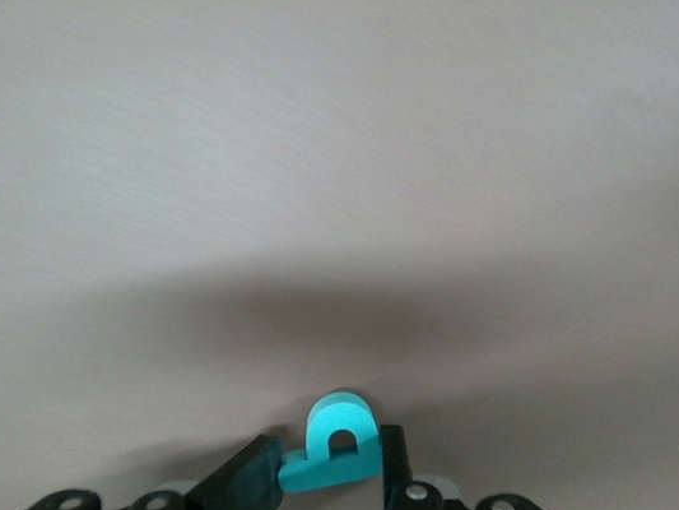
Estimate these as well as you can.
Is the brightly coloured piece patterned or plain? Plain
How far is the surface at x=674, y=497 from me, looking through this camera? Answer in a sentence. By my estimate, the surface at x=674, y=497 is 181 mm from the camera.
What's the depth of the teal looped letter @ x=339, y=434 in this frame? Answer in a sentence. The picture puts the teal looped letter @ x=339, y=434 at a depth of 155 mm.
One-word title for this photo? Grasp
Tell me how far into the scene the surface at x=649, y=110 sits, measured from the camera. Answer in a sentence. The camera's distance to the surface at x=649, y=110 comes out to 173 mm.
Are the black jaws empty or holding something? Holding something
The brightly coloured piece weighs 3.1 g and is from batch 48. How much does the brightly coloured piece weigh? 3.1 g
